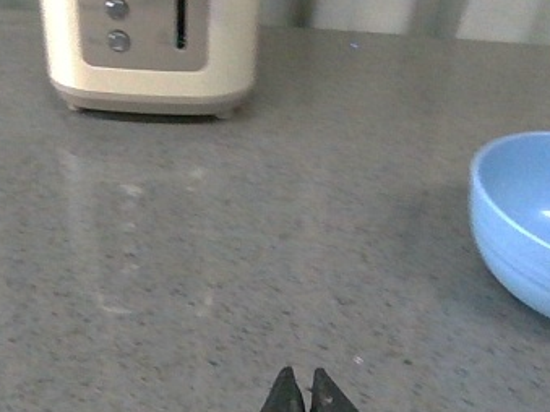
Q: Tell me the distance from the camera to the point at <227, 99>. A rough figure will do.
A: 18 in
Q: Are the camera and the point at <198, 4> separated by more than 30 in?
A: No
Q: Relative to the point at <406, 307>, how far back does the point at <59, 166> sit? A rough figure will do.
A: 4 in
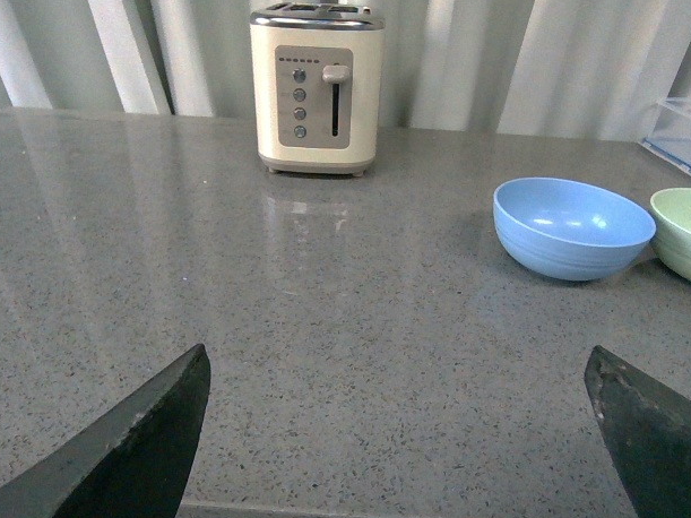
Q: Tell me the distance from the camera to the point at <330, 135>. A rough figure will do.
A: 21 in
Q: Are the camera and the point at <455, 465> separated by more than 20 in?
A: No
